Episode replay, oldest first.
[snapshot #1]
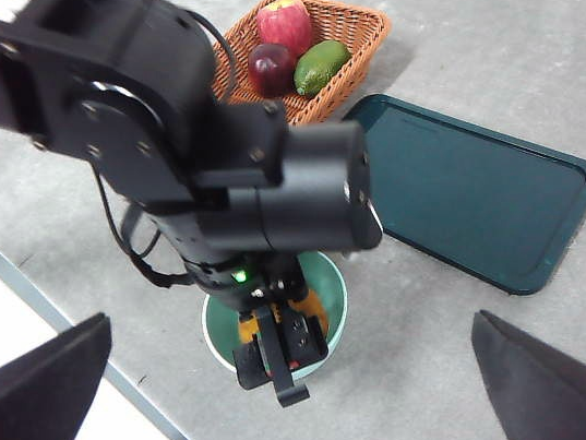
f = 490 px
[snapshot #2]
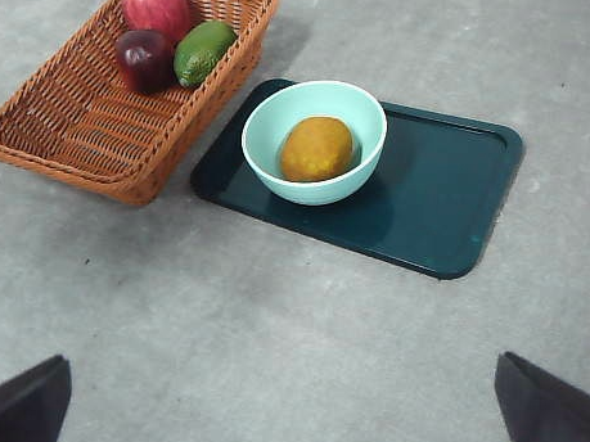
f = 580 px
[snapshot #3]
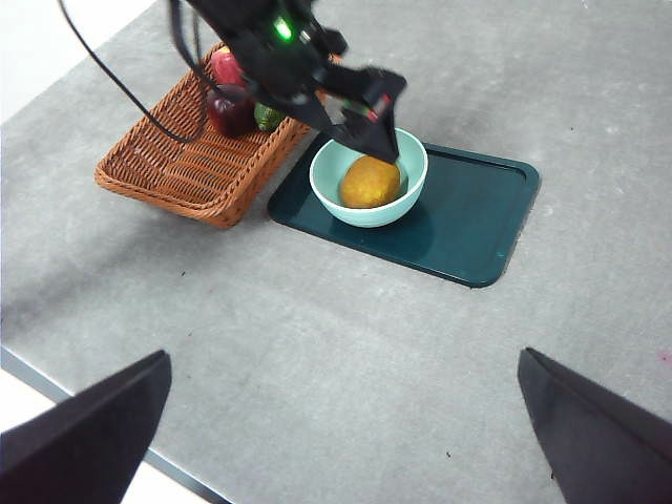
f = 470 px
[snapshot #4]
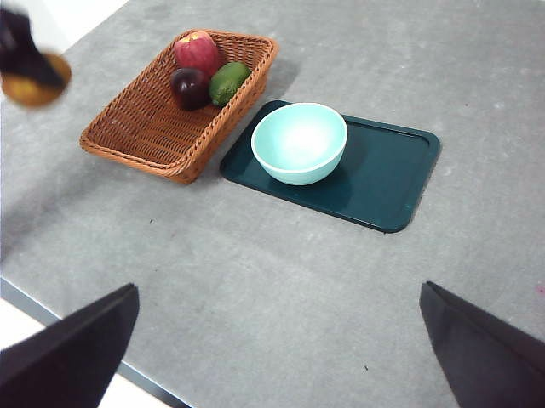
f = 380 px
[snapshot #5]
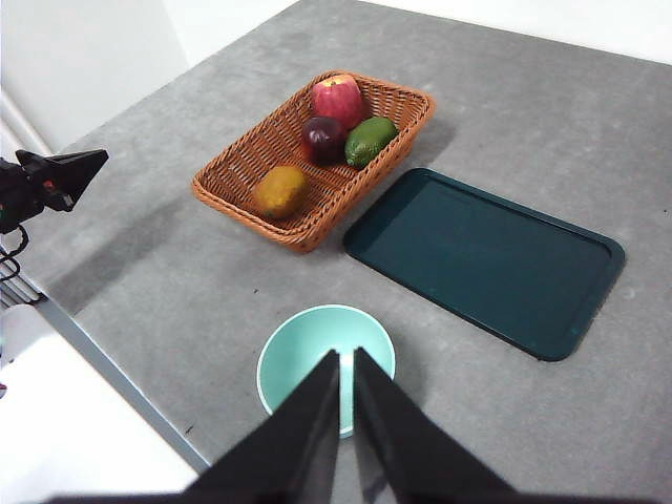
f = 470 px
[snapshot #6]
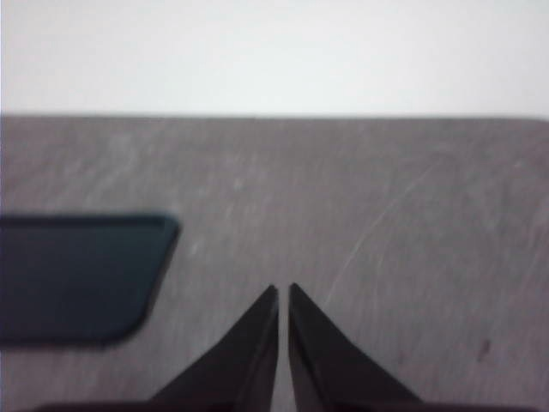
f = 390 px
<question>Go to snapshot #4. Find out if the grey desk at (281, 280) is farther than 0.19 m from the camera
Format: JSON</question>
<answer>{"value": true}</answer>
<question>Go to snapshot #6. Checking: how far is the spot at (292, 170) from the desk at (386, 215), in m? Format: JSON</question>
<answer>{"value_m": 0.148}</answer>
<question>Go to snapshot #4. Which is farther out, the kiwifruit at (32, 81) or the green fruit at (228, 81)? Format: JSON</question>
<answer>{"value": "green fruit"}</answer>
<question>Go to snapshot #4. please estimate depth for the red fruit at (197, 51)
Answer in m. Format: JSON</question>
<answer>{"value_m": 0.596}</answer>
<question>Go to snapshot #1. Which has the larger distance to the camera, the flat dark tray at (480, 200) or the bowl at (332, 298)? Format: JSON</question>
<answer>{"value": "flat dark tray"}</answer>
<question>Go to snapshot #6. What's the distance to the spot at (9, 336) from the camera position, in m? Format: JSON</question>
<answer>{"value_m": 0.259}</answer>
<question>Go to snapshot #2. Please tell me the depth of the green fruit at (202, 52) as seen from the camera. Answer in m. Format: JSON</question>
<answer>{"value_m": 0.563}</answer>
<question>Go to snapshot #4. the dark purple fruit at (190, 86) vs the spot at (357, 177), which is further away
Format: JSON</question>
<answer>{"value": "dark purple fruit at (190, 86)"}</answer>
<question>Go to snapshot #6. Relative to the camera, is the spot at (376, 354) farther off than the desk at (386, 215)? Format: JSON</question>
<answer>{"value": false}</answer>
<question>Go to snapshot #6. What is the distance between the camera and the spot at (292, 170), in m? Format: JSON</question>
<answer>{"value_m": 0.506}</answer>
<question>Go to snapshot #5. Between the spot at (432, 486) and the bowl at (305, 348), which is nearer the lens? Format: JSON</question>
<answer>{"value": "spot at (432, 486)"}</answer>
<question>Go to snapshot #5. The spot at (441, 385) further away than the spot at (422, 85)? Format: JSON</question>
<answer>{"value": false}</answer>
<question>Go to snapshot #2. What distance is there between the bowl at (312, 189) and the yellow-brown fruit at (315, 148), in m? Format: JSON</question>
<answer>{"value_m": 0.045}</answer>
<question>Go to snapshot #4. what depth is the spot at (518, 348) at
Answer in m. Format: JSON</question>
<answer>{"value_m": 0.081}</answer>
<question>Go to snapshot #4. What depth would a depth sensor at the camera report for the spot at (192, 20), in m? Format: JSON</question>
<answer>{"value_m": 0.796}</answer>
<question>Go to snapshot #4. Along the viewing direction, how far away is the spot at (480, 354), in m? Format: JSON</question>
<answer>{"value_m": 0.091}</answer>
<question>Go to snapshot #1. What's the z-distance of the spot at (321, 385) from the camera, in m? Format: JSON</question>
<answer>{"value_m": 0.407}</answer>
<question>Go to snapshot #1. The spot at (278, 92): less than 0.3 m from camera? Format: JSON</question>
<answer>{"value": false}</answer>
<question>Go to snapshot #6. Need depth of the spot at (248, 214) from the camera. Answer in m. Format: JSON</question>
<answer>{"value_m": 0.410}</answer>
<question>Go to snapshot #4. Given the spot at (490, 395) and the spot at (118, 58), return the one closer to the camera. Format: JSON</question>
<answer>{"value": "spot at (490, 395)"}</answer>
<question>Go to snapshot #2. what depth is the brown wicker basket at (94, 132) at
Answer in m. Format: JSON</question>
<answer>{"value_m": 0.591}</answer>
